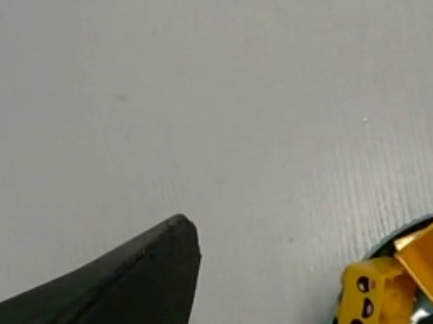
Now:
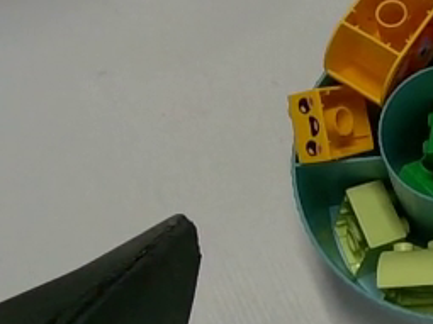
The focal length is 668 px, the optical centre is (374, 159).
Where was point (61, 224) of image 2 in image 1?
[34, 250]
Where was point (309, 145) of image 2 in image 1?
[355, 322]
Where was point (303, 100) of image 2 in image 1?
[364, 279]
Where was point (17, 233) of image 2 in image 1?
out of view
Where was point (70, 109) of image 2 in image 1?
[78, 124]
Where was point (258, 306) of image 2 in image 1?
out of view
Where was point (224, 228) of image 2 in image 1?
[209, 314]
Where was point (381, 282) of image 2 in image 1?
out of view
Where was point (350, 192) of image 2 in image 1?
out of view
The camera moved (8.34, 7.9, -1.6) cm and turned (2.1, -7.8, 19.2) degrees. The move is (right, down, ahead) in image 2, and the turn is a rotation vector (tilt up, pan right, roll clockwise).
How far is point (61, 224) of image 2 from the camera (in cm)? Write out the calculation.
In image 1: (34, 250)
Lens distortion: small
Without the rotation = (34, 250) rotated by (-2.1, 7.8, -19.2) degrees = (187, 357)
Shift in y = 357 - 224 = 133 px
Pixels from centre = 357 - 159 = 198 px
Depth = (focal length * move down - pixels from centre * move ahead) / shift = (668 * 7.9 - 198 * (-1.6)) / 133 = (5277.2 - (-316.8)) / 133 = 5594 / 133 = 42.1 cm
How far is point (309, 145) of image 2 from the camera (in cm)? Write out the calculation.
In image 1: (355, 322)
Lens distortion: small
Without the rotation = (355, 322) rotated by (-2.1, 7.8, -19.2) degrees = (505, 332)
Shift in x = 505 - 309 = 196 px
Pixels from centre = 505 - 374 = 131 px
Depth = (focal length * move right - pixels from centre * move ahead) / shift = (668 * 8.34 - 131 * (-1.6)) / 196 = (5571.12 - (-209.6)) / 196 = 5780.72 / 196 = 29.5 cm
